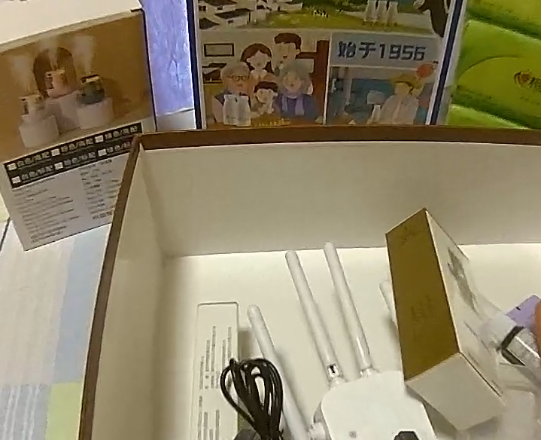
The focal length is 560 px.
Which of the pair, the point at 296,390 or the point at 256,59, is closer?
the point at 296,390

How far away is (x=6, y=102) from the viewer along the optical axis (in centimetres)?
36.0

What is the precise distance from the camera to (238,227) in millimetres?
420

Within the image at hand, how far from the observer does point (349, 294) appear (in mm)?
398

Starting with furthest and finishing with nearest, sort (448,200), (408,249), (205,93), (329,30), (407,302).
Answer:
(205,93) > (329,30) > (448,200) > (408,249) > (407,302)

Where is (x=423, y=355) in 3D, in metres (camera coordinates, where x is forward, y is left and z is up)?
(0.283, -0.081, -0.071)

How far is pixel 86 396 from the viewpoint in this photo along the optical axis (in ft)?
0.73

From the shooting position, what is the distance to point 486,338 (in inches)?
12.49

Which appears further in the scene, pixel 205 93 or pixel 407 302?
pixel 205 93

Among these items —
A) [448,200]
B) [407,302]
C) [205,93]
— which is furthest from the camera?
[205,93]

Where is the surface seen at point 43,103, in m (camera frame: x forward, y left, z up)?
(0.374, 0.162, 0.087)

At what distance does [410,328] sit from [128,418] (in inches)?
6.49

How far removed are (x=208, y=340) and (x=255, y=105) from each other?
248 millimetres

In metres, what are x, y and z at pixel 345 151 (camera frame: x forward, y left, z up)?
(0.375, -0.050, 0.047)

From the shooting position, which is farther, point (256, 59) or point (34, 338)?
point (256, 59)

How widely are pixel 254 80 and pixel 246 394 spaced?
29.0 cm

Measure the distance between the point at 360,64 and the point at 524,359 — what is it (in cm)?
28.2

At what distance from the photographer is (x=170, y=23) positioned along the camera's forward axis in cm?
132.8

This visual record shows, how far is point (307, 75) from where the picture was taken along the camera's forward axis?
486 mm

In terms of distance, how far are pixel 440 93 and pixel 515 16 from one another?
0.414ft

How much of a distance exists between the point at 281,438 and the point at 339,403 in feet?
0.13

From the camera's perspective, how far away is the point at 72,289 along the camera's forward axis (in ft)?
1.38

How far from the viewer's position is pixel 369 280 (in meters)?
0.42
